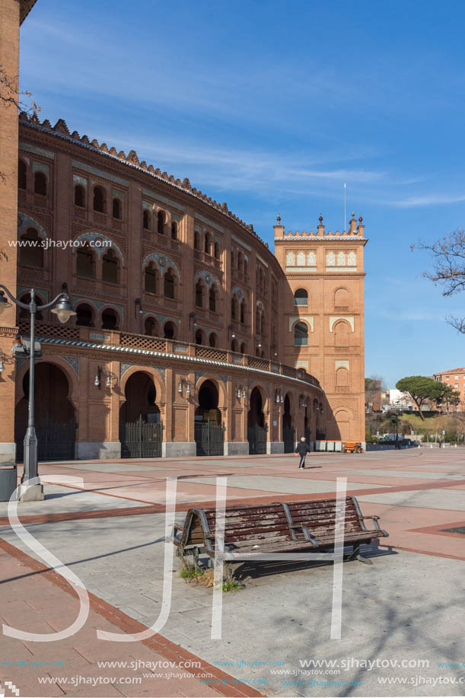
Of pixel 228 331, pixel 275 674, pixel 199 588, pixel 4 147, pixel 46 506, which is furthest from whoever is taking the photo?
pixel 228 331

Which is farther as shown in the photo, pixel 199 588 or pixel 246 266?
pixel 246 266

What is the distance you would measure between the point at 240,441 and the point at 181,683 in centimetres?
3526

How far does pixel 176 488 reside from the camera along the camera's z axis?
653 inches

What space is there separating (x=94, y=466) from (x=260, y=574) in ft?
61.5

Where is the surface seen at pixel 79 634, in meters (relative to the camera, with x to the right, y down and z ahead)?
(-1.31, 2.45, 5.34)

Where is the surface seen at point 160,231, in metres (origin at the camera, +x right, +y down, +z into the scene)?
(-4.70, -7.62, 40.50)

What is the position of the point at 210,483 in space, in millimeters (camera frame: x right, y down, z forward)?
(-647, 3947, 18250)

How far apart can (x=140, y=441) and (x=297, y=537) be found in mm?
25490

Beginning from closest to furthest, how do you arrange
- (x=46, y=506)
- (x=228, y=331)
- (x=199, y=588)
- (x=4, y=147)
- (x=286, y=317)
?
(x=199, y=588) → (x=46, y=506) → (x=4, y=147) → (x=228, y=331) → (x=286, y=317)

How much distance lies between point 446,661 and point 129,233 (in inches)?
1372

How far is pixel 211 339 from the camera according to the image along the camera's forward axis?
4547 centimetres

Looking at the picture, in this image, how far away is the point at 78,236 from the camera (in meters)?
34.6

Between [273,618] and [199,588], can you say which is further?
[199,588]

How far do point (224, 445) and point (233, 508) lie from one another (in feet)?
101

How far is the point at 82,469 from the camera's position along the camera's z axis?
77.9 ft

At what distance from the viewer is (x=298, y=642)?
5188 mm

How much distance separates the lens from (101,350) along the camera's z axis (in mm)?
30828

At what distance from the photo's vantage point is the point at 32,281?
32156 millimetres

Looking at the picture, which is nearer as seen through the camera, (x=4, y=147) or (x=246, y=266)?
(x=4, y=147)

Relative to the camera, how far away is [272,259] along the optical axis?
58.0 metres

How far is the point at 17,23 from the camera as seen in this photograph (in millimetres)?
27844

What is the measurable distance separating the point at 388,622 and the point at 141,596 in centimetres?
253
